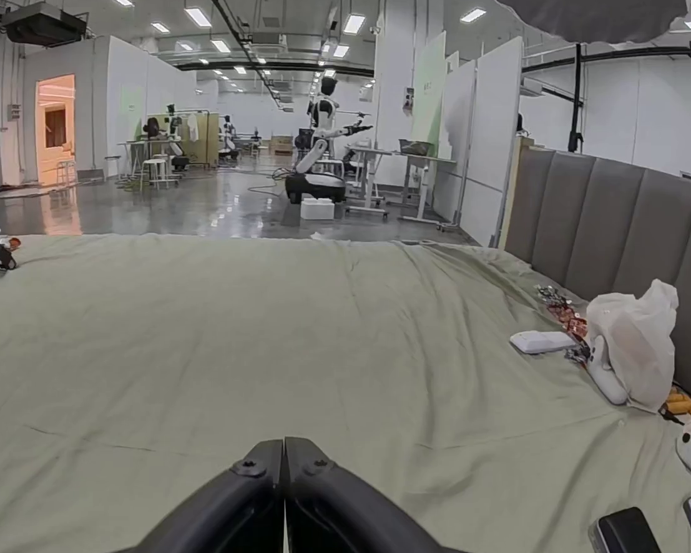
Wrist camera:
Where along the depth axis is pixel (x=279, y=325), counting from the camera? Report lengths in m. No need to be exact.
It's roughly 0.55 m from the lens.
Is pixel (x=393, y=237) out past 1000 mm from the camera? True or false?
True.
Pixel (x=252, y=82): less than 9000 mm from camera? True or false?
True.
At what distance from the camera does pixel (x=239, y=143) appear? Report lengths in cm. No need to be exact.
Close to 656 cm.
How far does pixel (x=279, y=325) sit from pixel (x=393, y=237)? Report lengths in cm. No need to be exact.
271 cm
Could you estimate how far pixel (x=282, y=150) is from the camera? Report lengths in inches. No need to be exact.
Roughly 266 in from the viewpoint.
